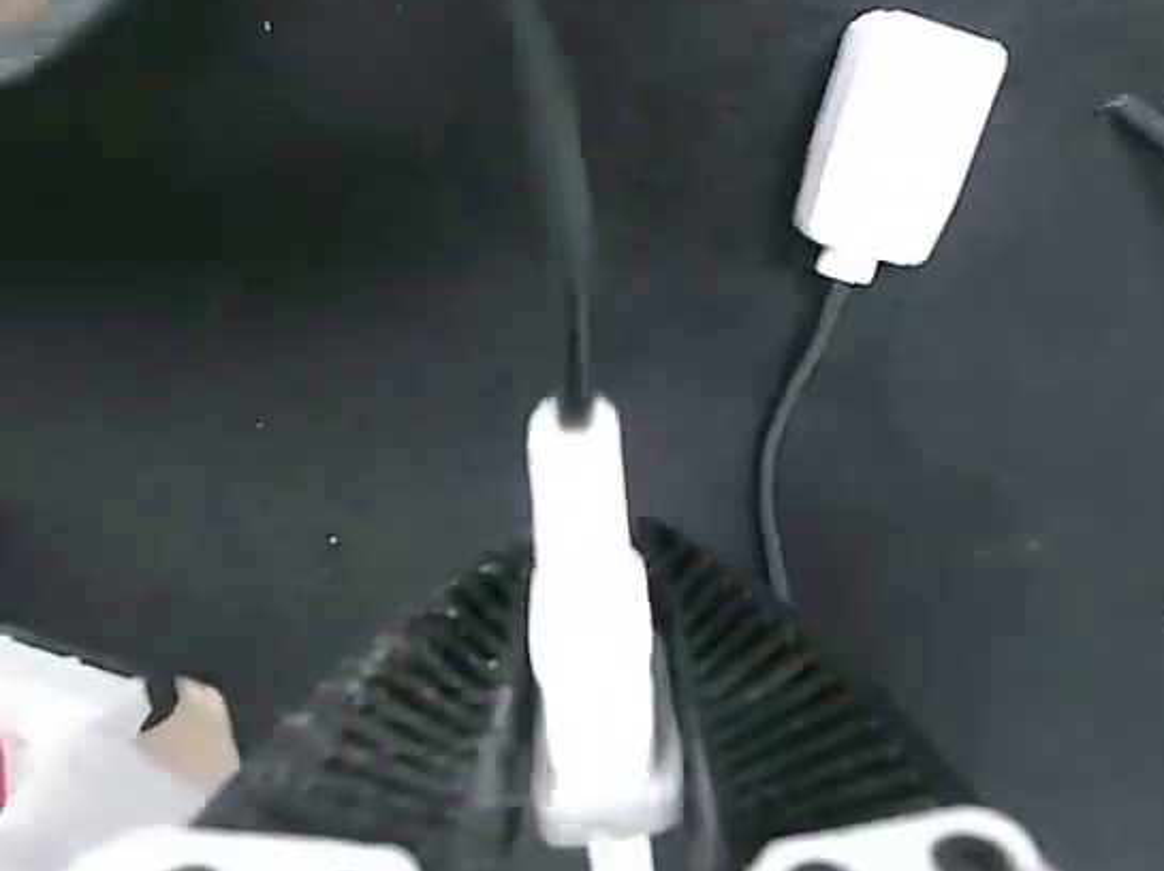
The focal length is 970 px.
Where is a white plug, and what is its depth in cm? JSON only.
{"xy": [913, 88], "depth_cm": 20.8}
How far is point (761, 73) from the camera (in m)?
0.222
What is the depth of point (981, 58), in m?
0.209
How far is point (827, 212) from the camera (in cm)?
21.4
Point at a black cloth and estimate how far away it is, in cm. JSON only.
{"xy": [278, 346], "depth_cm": 22.2}
